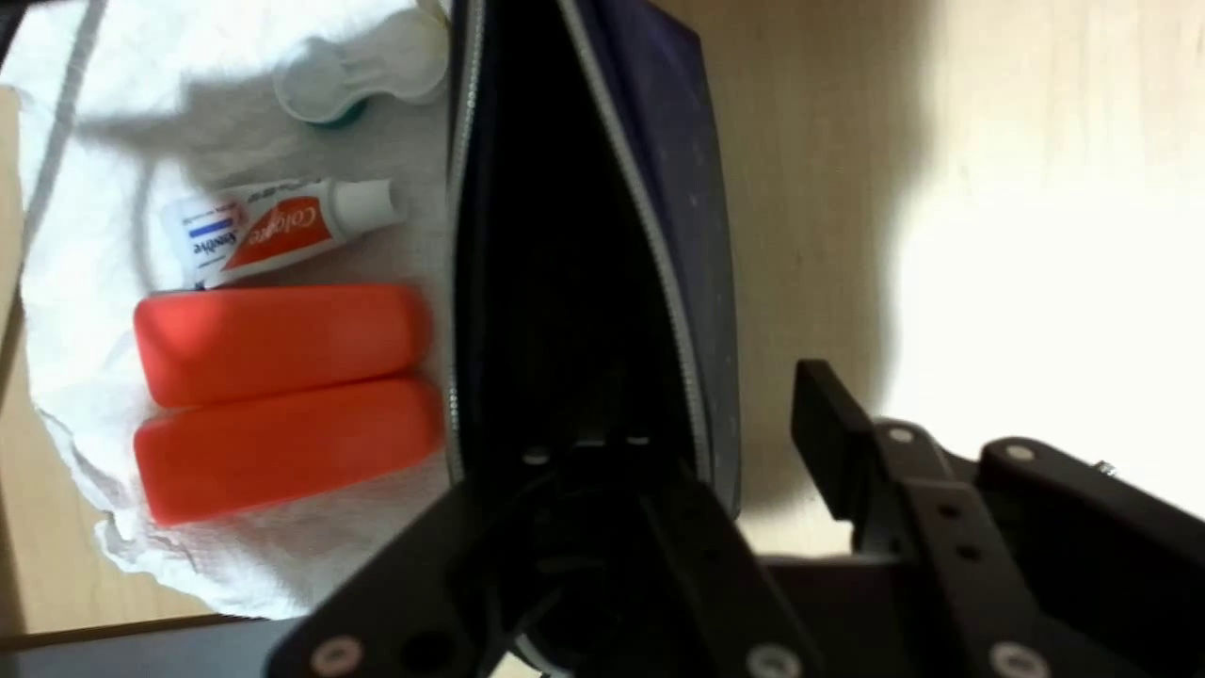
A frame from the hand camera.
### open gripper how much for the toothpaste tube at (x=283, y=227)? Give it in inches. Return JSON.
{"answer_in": 1.3}

